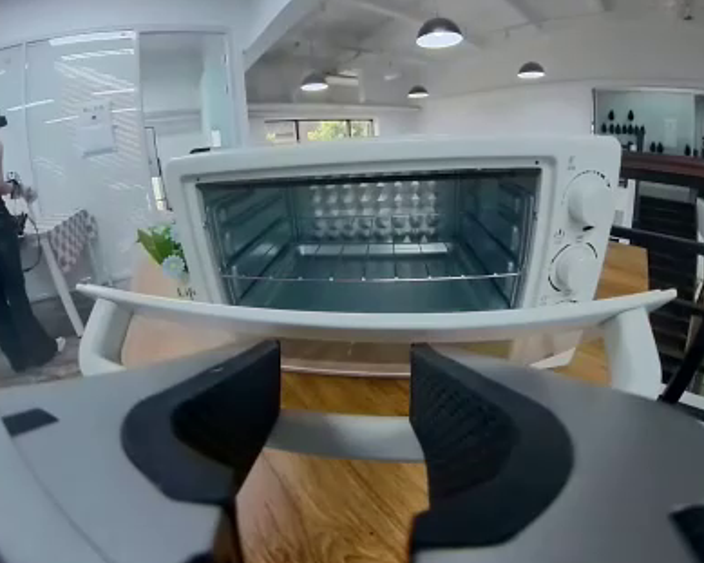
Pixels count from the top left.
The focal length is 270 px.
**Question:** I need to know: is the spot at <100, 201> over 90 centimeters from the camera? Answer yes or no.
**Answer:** yes

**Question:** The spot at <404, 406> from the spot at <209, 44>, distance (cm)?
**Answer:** 367.6 centimeters

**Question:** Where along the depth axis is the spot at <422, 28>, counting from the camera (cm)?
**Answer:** 207.3 centimeters

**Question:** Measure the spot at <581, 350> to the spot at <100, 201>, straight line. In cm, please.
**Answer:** 334.3 centimeters

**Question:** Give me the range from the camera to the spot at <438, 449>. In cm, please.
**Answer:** 9.6 centimeters

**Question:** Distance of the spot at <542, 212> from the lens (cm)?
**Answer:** 20.6 centimeters

